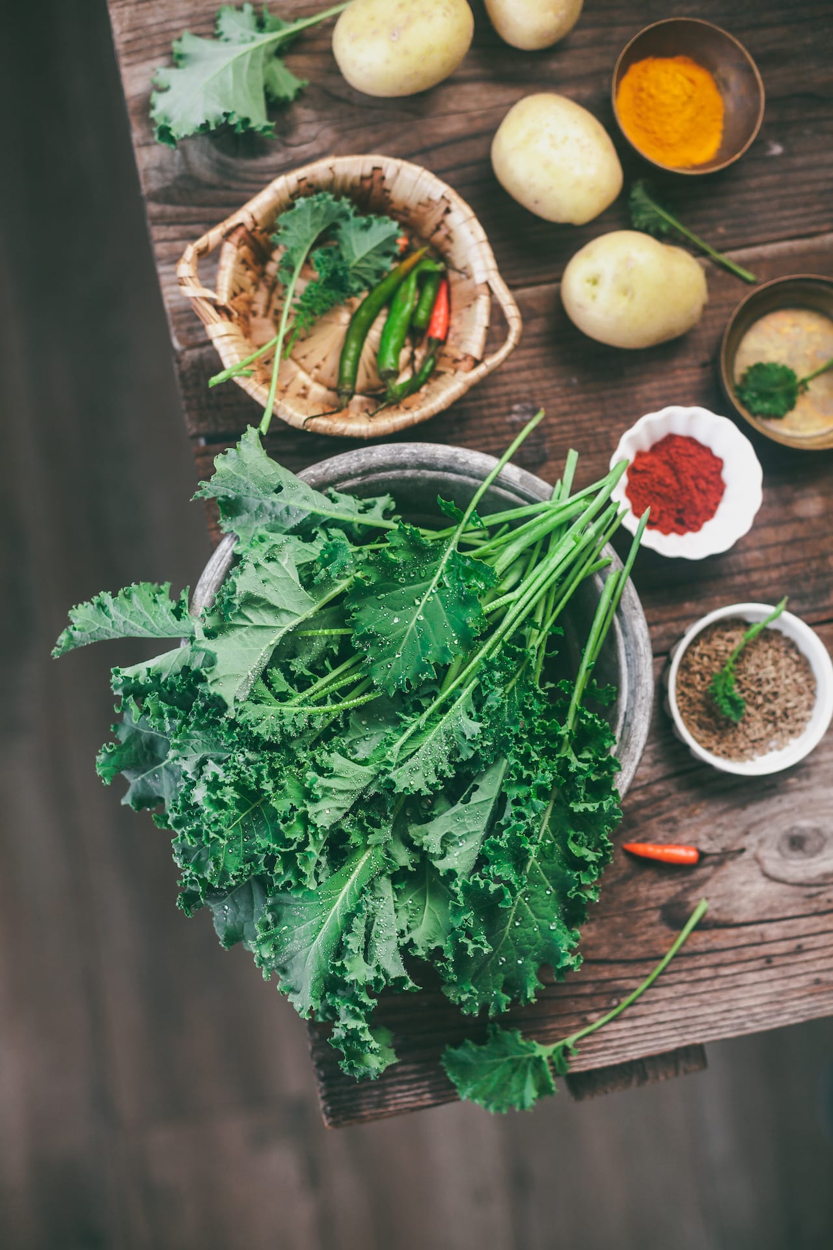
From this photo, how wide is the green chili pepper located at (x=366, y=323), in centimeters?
My estimate is 1 cm.
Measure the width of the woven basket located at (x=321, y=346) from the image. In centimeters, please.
It's about 17 cm across.
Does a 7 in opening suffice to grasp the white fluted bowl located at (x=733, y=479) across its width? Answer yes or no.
Yes.
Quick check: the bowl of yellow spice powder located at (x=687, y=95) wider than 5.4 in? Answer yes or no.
No.
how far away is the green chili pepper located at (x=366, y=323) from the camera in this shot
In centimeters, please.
Its depth is about 68 cm.
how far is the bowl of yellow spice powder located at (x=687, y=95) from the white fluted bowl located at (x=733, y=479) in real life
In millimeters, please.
Approximately 222 mm.
